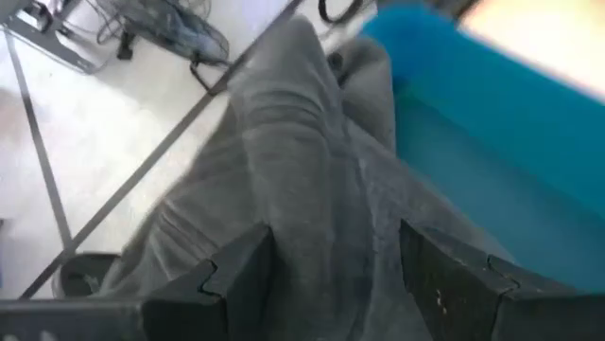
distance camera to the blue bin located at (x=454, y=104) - 176 mm
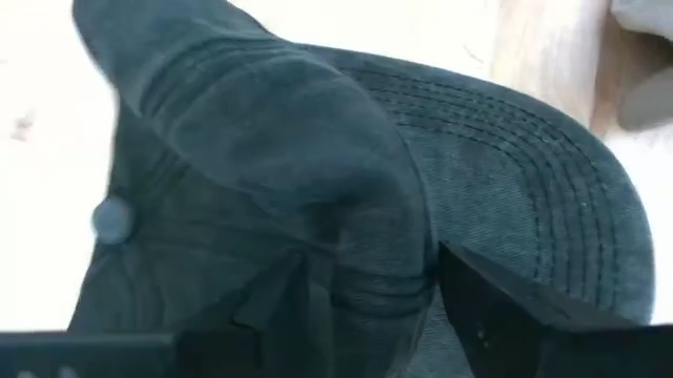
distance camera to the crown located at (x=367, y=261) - 93 mm
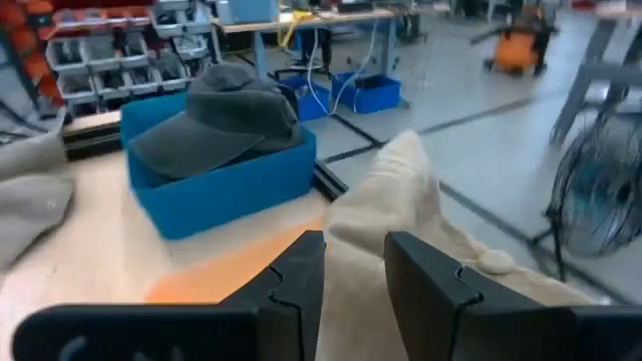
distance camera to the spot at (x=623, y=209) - 1315 mm
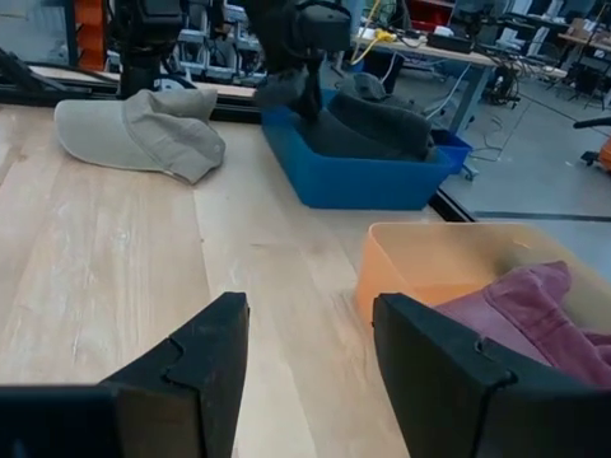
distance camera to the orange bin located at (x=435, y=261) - 388 mm
